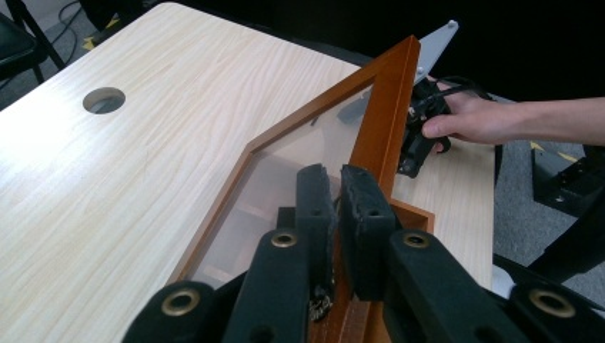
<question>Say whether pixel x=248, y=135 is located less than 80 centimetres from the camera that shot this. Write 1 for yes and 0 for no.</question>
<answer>1</answer>
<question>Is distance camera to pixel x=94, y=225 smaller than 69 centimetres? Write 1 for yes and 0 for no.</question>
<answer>1</answer>
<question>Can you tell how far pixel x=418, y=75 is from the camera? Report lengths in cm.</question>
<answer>about 30.3 centimetres</answer>
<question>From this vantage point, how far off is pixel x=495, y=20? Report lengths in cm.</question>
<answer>about 53.3 centimetres</answer>
